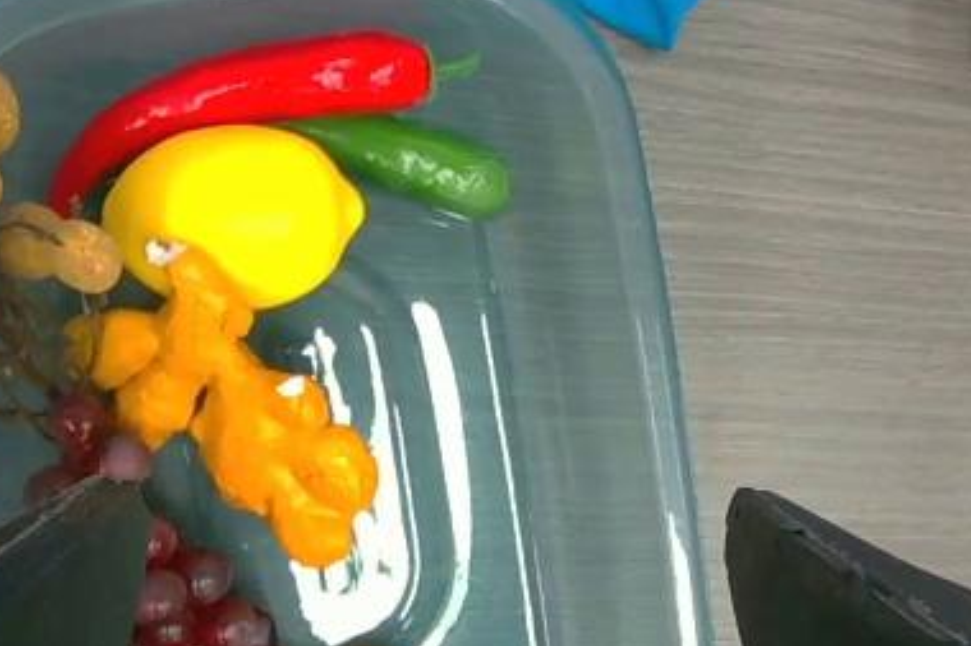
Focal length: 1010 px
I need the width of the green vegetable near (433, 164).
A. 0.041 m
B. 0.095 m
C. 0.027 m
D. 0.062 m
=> C
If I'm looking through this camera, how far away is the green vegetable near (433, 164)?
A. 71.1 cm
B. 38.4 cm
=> B
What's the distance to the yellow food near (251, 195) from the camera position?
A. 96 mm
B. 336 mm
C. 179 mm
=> B
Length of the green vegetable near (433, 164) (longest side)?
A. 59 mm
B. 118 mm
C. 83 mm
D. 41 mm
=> C
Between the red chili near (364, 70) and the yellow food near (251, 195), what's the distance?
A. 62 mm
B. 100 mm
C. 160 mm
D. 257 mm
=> A
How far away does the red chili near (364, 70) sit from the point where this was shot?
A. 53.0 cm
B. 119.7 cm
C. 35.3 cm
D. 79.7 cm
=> C
